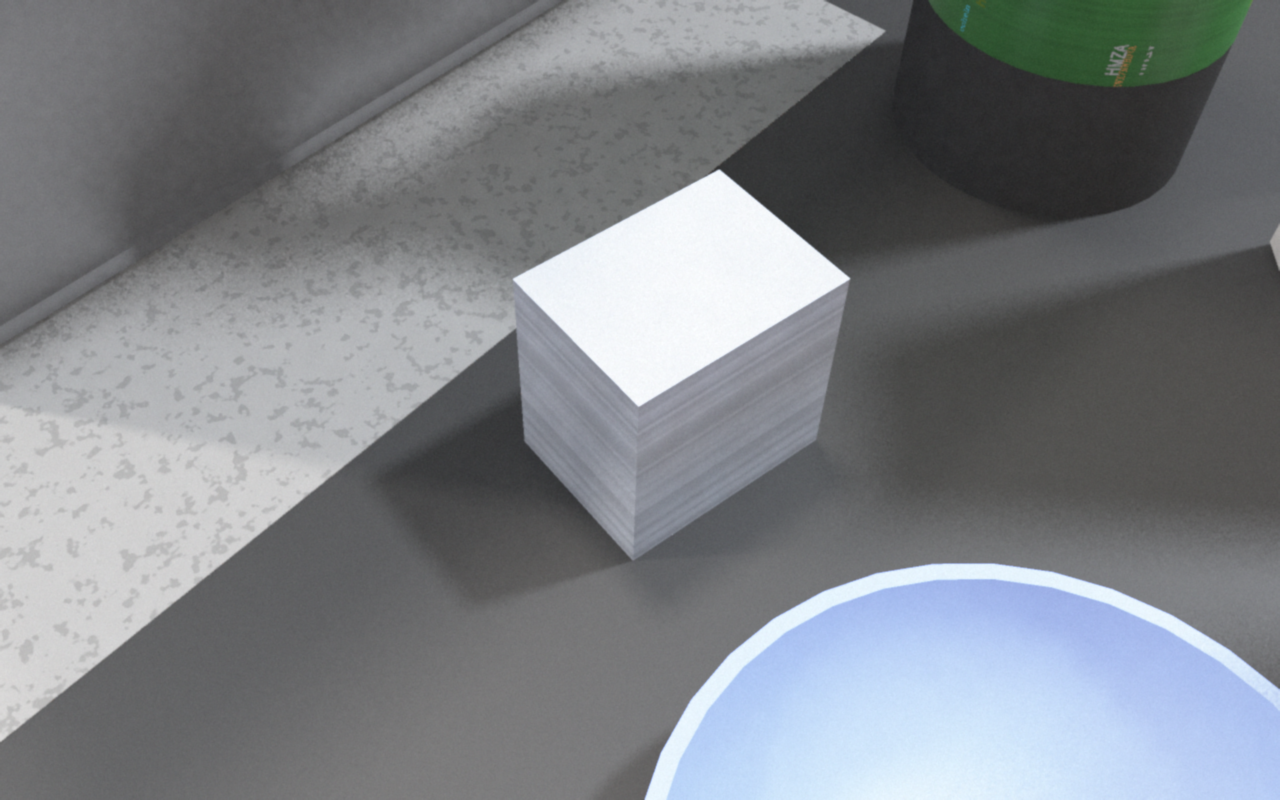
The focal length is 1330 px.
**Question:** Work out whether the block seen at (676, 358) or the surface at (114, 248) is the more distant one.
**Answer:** the surface at (114, 248)

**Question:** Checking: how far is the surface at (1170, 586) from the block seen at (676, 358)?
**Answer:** ~4.4 in

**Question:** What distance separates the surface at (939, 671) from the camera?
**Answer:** ~9.1 in

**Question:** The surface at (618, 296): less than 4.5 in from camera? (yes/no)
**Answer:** no

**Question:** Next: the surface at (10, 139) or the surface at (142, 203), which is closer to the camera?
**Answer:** the surface at (10, 139)

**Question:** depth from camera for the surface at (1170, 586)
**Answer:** ~10.3 in

